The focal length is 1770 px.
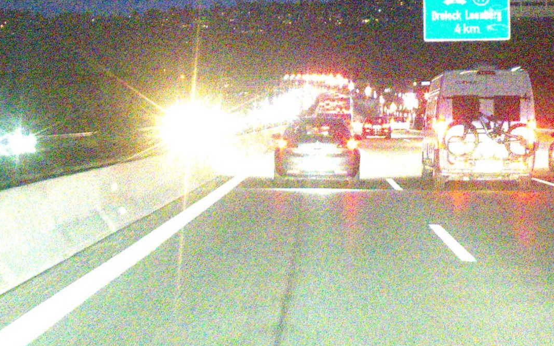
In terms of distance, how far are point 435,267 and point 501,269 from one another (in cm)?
67

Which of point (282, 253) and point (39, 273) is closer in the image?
point (39, 273)

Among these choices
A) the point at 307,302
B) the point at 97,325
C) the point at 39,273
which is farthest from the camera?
the point at 39,273

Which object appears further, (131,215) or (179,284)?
(131,215)

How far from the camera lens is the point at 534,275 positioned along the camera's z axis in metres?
17.2

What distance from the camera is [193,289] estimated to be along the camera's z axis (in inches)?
609

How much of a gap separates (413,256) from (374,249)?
100 centimetres

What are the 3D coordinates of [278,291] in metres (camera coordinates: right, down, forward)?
(0.01, 1.03, 15.47)

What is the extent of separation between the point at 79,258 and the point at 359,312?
4.76 meters

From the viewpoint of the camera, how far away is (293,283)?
16251mm

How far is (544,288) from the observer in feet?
51.8

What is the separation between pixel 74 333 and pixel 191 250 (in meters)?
7.38

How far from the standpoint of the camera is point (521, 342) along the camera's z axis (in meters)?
12.2

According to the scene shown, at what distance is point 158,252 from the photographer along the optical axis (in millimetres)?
19617

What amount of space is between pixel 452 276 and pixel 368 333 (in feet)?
15.6

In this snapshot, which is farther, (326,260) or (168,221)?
(168,221)

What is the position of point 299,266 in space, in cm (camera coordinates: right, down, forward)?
(24, 95, 1811)

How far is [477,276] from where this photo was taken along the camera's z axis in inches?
673

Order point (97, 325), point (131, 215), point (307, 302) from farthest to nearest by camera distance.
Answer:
point (131, 215) → point (307, 302) → point (97, 325)

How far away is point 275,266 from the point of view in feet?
59.4

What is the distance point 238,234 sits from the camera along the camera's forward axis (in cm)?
2278

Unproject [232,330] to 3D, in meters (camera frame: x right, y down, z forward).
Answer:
(-0.31, 1.11, 12.63)

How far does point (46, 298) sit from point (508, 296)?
3.93 meters
